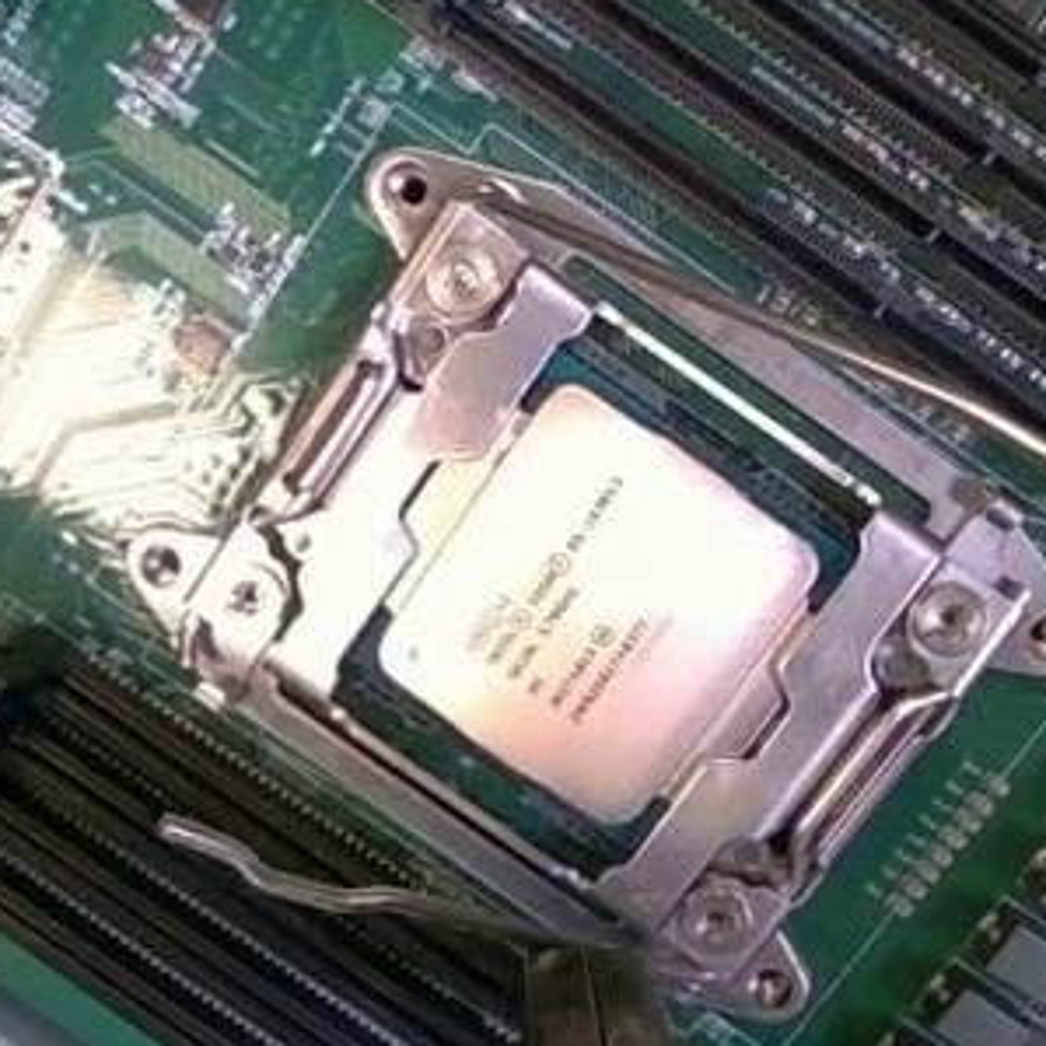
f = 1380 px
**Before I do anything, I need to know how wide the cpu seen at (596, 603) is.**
1.5 in

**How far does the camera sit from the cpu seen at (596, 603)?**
6.3 in

